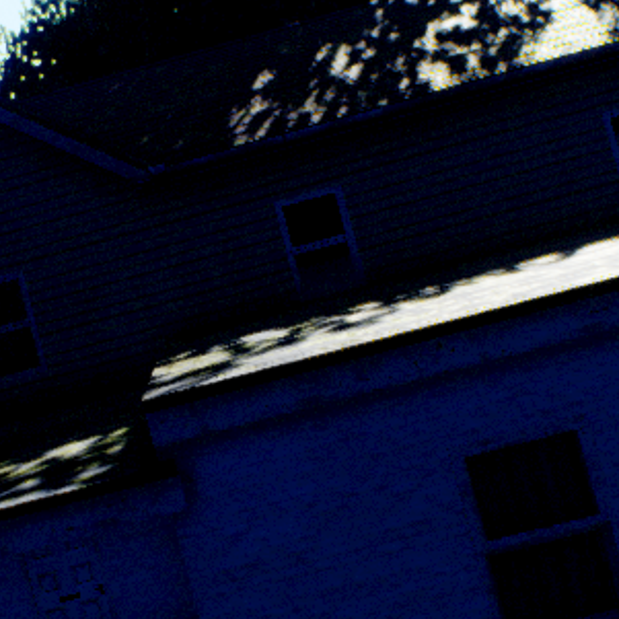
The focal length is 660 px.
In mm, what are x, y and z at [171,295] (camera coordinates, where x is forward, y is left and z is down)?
(9879, 2122, -195)

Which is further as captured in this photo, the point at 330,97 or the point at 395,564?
the point at 330,97

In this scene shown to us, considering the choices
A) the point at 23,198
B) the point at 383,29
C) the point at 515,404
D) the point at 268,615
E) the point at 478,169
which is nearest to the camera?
the point at 268,615

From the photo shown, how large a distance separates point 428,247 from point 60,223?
5579 mm

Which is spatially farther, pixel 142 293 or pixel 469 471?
pixel 142 293

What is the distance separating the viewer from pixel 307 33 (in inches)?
601

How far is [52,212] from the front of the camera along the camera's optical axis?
9.82 m

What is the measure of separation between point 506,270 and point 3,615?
834cm

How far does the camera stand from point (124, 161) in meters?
9.63

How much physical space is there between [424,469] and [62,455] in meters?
3.14

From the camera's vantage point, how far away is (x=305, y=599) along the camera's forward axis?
15.4ft

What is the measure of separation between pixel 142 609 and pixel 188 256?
5.38m

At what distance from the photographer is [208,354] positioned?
21.0 feet

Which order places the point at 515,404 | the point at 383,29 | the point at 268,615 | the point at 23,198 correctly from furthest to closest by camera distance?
1. the point at 383,29
2. the point at 23,198
3. the point at 515,404
4. the point at 268,615

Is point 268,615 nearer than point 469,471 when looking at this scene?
Yes

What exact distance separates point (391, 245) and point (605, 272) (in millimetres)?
5061

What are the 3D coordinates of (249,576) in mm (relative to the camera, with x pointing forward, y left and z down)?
(4672, 443, 1986)

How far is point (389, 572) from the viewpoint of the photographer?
4814 millimetres

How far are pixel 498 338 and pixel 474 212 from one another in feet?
19.2

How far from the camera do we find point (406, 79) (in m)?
11.3

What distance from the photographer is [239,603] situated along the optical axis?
463cm

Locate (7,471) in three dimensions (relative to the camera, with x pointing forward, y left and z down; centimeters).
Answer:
(545, 272, 146)

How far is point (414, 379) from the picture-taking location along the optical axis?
4991 millimetres
